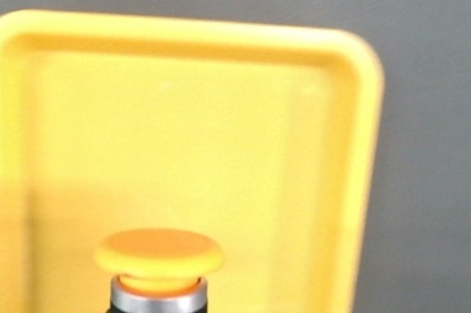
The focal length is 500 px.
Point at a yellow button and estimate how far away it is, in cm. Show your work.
Position in the image: (158, 254)
Edges: (96, 262), (222, 262)
Size in the image = 222 − 96 = 126 px
Actual size ≈ 3.7 cm
Depth = focal length × actual size ÷ size in the image = 500 × 3.7 ÷ 126 = 14.7 cm
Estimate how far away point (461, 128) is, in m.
0.358
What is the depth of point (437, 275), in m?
0.383
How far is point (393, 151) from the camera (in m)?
0.361
